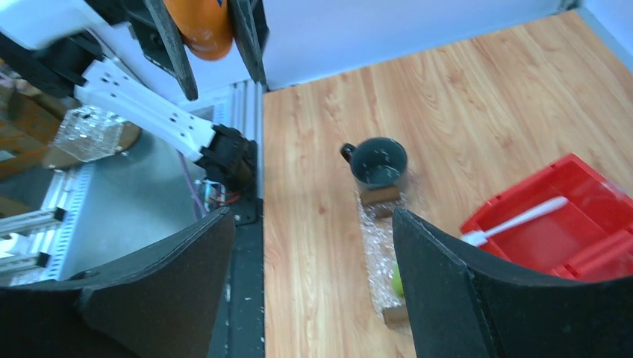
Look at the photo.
Query: How far are the point at <575, 233> and the point at <457, 220> from each other (cm)?
Result: 15.9 cm
Query: Camera distance of the point at <231, 13> (cm)?
Result: 15.4 cm
Query: Which is nearer in depth, the point at <457, 220> or the point at <584, 316>?
Result: the point at <584, 316>
Query: For this photo, is the point at <525, 68> or the point at <575, 233> closer to the camera?
Result: the point at <575, 233>
Query: The point at <592, 259> or the point at <191, 157>: which one is farther away from the camera?
Result: the point at <191, 157>
